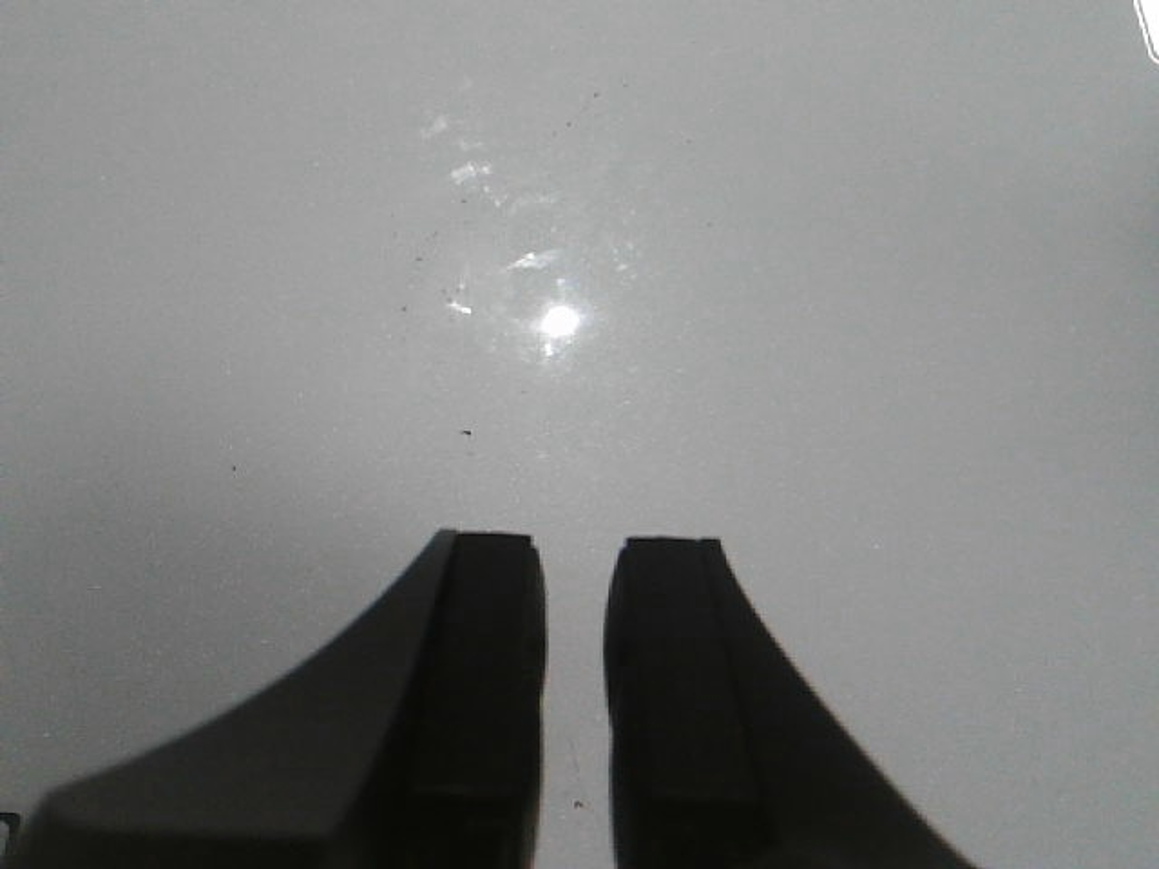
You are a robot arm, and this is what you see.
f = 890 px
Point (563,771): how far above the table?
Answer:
0.0 cm.
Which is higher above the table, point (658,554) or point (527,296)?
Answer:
Point (658,554).
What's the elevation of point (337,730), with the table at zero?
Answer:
18.9 cm.
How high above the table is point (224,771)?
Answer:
19.3 cm.
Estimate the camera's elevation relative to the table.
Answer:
26.4 cm.
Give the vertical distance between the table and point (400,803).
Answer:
18.7 cm.
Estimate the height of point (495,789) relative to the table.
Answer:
18.6 cm.
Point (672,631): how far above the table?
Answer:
16.9 cm.
